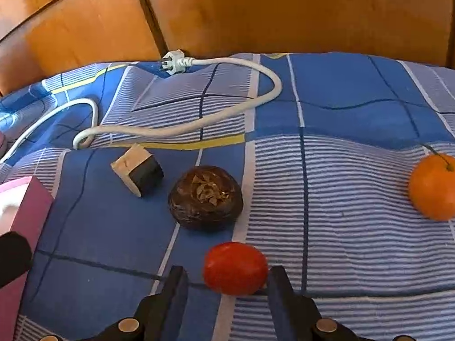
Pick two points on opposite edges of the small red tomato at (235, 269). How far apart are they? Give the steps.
Actual span ≈ 2.5 cm
Edge pixels: (235, 242), (235, 295)
Apparent span = 295 - 242 = 53 px
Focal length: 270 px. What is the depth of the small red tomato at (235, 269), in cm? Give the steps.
Depth = focal length · actual span / apparent span = 270 · 2.5 / 53 = 12.7 cm
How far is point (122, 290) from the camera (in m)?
0.143
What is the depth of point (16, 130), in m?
0.351
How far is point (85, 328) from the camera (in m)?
0.130
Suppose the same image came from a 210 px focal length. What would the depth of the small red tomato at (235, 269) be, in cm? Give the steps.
Depth = focal length · actual span / apparent span = 210 · 2.5 / 53 = 9.9 cm
